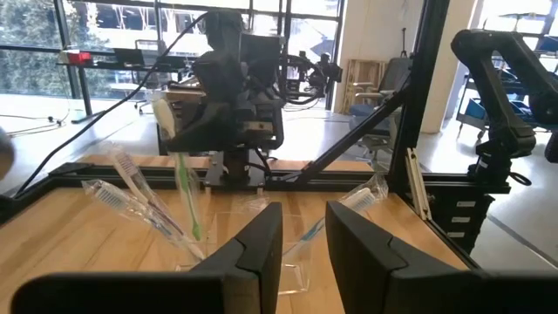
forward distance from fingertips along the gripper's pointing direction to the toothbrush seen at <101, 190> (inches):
5
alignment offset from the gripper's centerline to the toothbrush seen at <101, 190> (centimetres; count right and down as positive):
(-17, 6)
